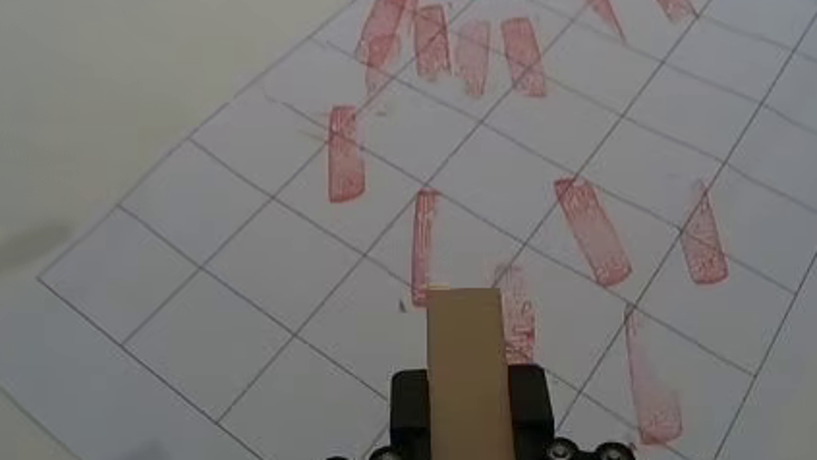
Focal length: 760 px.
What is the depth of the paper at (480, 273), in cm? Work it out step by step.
True size ≈ 20.3 cm
Edge pixels: (189, 134), (745, 400)
Size in pixels = √((745 − 189)² + (400 − 134)²) = 616 px
Distance from the camera = focal length × true size / size in pixels = 760 × 20.3 / 616 = 25.0 cm
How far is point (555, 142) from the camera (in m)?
0.264
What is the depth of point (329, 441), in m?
0.212
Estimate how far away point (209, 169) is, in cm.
26.5
